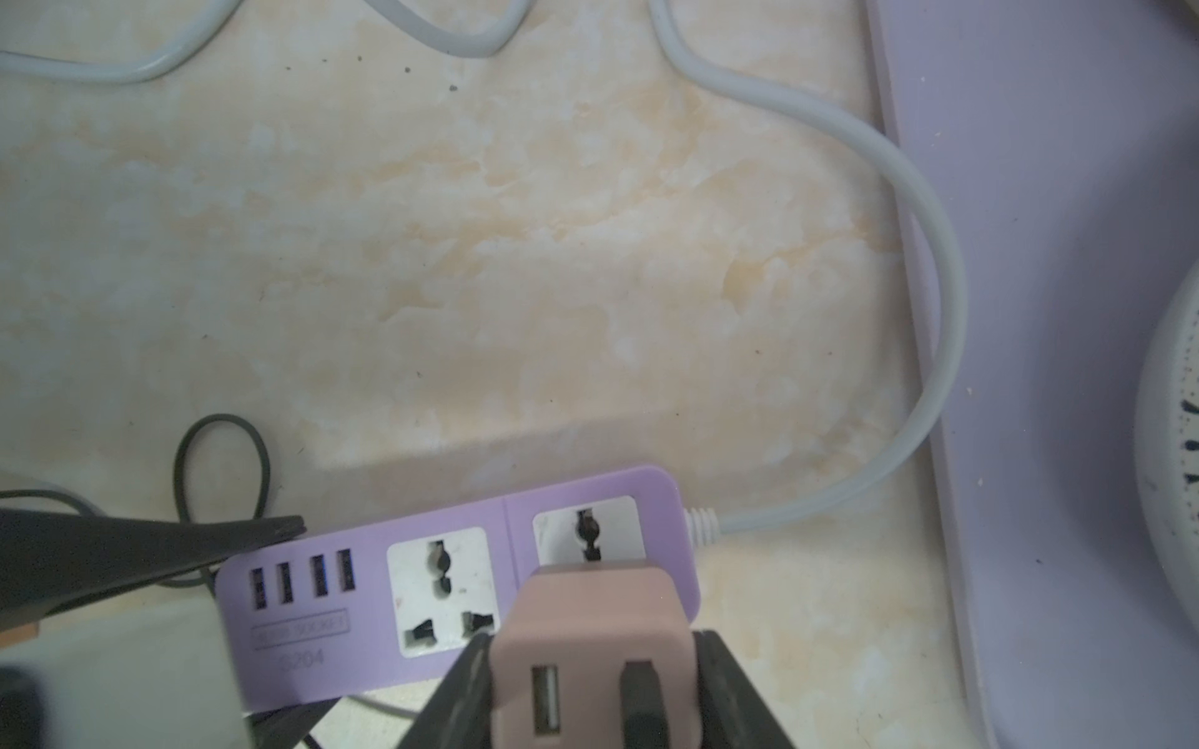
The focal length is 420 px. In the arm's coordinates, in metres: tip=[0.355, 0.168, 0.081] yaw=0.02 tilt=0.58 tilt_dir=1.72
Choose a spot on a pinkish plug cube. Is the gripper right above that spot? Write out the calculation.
Pinkish plug cube: pixel (595, 623)
Where the gripper would land: (596, 625)
Offset right in the image ≈ 0.001 m
Offset up in the image ≈ 0.008 m
Image right, in the arm's axes = (cos(yaw), sin(yaw)) = (cos(0.02), sin(0.02)) = (1.000, 0.020)
Image up, in the arm's axes = (-sin(yaw), cos(yaw)) = (-0.020, 1.000)
Move = offset right · image right + offset up · image up = 0.001 · (1.000, 0.020) + 0.008 · (-0.020, 1.000) = (0.001, 0.008) m
Goal = tip + move = (0.355, 0.168) + (0.001, 0.008) = (0.356, 0.176) m
Length of the move = √(0.001² + 0.008²) = 0.008 m
Lined up (within 0.02 m)? 0.008 < 0.02, so yes
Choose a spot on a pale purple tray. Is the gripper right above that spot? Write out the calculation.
Pale purple tray: pixel (1038, 260)
Where the gripper would land: (596, 625)
Offset right in the image ≈ 0.159 m
Offset up in the image ≈ 0.103 m
Image right, in the arm's axes = (cos(yaw), sin(yaw)) = (cos(0.02), sin(0.02)) = (1.000, 0.020)
Image up, in the arm's axes = (-sin(yaw), cos(yaw)) = (-0.020, 1.000)
Move = offset right · image right + offset up · image up = 0.159 · (1.000, 0.020) + 0.103 · (-0.020, 1.000) = (0.157, 0.106) m
Goal = tip + move = (0.355, 0.168) + (0.157, 0.106) = (0.512, 0.274) m
Length of the move = √(0.157² + 0.106²) = 0.189 m
Lined up (within 0.02 m)? 0.189 ≥ 0.02, so no
